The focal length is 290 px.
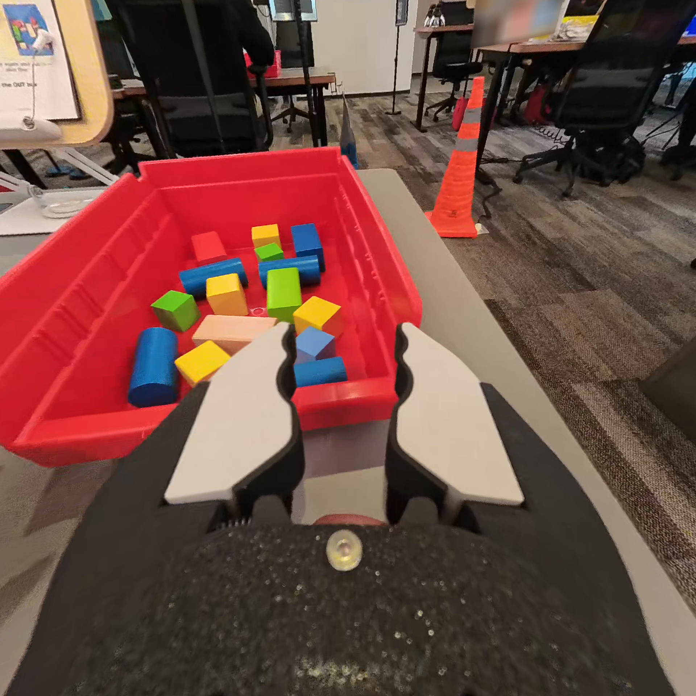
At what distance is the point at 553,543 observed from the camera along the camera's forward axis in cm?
5.4

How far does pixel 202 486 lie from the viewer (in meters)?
0.06

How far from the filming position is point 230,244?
370mm

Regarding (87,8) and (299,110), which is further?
(299,110)

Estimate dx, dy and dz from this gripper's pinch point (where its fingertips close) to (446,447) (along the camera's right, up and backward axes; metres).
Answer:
(0.025, -0.034, 0.072)

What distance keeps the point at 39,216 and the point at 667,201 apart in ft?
10.46

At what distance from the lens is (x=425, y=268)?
0.34 metres

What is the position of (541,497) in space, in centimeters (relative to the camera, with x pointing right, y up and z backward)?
(4.1, -3.1, -6.1)

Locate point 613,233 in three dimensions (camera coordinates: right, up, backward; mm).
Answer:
(1582, 682, -1740)

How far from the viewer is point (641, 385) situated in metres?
1.01

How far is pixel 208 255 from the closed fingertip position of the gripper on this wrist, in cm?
23.8

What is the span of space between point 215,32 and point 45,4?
4.223 ft

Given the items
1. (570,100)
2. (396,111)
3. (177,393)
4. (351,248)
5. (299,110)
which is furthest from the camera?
(396,111)

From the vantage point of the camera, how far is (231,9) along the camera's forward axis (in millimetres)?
1190

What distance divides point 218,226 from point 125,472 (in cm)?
35.4

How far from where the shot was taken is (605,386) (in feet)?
3.34

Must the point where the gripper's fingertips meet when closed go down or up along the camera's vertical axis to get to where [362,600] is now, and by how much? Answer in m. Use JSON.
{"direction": "down", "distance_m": 0.047}

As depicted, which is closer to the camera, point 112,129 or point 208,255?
point 208,255

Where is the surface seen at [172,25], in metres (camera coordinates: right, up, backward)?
(-0.695, 1.280, -1.158)

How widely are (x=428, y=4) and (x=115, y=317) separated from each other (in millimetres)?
6716

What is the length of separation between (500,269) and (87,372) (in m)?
1.70

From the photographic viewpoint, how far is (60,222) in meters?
0.45

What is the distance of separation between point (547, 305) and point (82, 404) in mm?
1572

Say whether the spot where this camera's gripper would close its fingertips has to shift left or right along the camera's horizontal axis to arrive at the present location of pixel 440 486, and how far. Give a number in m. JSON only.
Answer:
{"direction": "right", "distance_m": 0.021}

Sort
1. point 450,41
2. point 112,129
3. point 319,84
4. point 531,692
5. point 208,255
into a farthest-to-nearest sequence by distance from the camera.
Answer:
point 450,41, point 112,129, point 319,84, point 208,255, point 531,692

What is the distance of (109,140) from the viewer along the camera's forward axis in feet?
7.42

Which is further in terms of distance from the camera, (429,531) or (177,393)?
(177,393)
